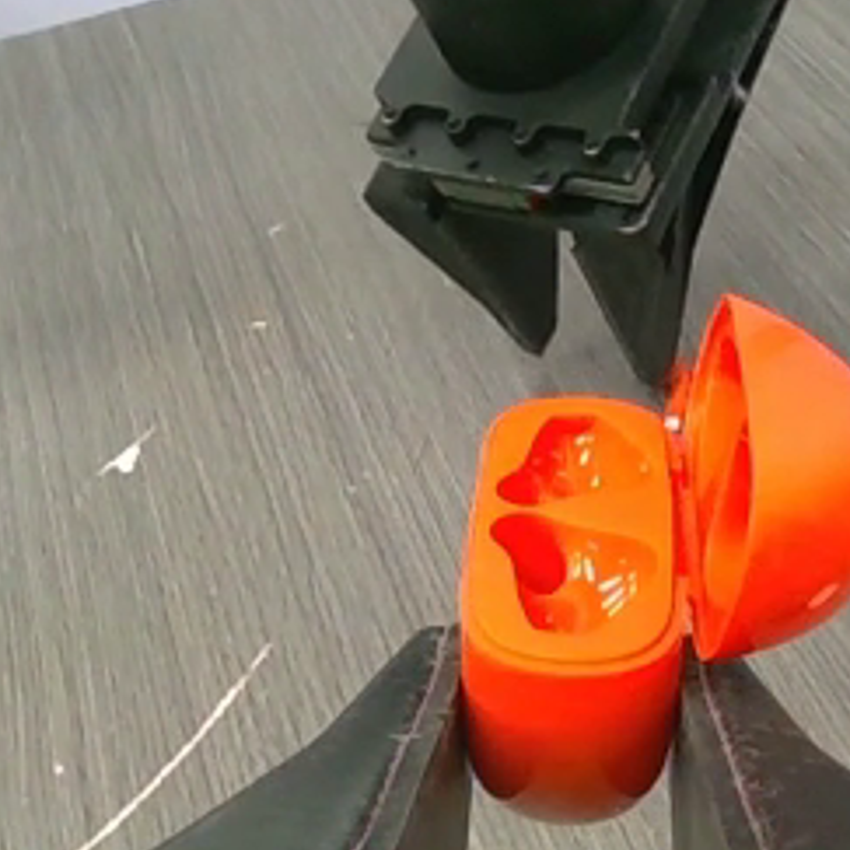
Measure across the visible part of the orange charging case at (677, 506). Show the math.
True size ~ 4.5 cm
Endpoints: (467, 706), (835, 357)
Apparent size = sqrt((835 - 467)**2 + (706 - 357)**2) = 507 px
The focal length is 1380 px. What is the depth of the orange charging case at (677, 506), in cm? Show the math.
Distance = focal length * true size / apparent size = 1380 * 4.5 / 507 = 12.2 cm
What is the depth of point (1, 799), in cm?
34.2
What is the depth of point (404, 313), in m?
0.464
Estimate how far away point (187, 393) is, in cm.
44.5
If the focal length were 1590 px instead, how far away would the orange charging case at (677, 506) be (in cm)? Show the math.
Distance = focal length * true size / apparent size = 1590 * 4.5 / 507 = 14.1 cm
